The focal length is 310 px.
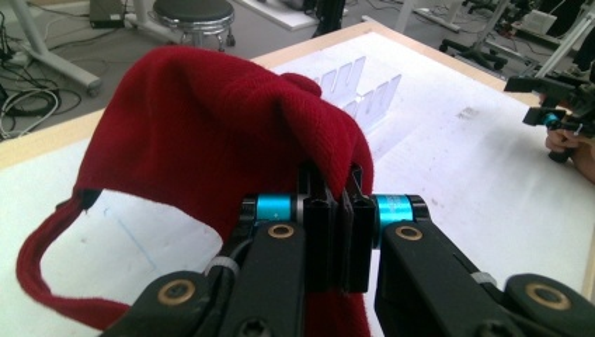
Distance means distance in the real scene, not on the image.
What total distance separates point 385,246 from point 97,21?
90.62 inches

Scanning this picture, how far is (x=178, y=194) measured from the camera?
143 mm

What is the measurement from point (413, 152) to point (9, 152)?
50.2cm

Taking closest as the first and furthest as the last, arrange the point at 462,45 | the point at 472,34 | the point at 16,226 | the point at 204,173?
the point at 204,173
the point at 16,226
the point at 462,45
the point at 472,34

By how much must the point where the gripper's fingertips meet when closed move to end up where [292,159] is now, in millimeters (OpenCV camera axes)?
(-12, -11, 3)

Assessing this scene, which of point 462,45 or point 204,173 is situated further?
point 462,45

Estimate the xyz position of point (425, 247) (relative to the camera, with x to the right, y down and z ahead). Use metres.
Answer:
(0.028, 0.017, 0.067)

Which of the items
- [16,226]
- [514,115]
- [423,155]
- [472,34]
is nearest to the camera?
[16,226]

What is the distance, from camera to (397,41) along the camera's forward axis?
74.5 centimetres

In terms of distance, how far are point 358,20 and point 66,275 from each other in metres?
2.684

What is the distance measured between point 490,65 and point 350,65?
2.236m

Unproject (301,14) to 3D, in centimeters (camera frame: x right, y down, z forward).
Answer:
(2.5, -119.5, 235.6)

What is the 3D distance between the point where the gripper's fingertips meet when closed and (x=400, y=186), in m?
0.296

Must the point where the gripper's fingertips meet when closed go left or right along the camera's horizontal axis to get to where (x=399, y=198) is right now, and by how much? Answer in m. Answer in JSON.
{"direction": "right", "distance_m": 0.020}

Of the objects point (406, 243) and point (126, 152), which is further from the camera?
point (126, 152)

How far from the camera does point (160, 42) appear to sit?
1810mm

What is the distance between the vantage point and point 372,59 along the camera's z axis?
0.620 m

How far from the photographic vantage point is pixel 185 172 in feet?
0.444

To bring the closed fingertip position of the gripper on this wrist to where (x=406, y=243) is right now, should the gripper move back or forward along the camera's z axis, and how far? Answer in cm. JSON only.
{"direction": "back", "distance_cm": 4.5}

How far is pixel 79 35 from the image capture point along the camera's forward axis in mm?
1736

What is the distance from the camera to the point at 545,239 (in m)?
0.355

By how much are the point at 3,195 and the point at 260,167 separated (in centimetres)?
32.0

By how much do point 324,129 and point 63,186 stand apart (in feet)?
1.098

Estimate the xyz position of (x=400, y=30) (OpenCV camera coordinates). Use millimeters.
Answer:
(791, -1064, 2330)

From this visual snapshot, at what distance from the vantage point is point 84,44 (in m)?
1.681

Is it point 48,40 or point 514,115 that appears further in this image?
point 48,40

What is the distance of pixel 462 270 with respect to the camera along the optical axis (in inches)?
2.33
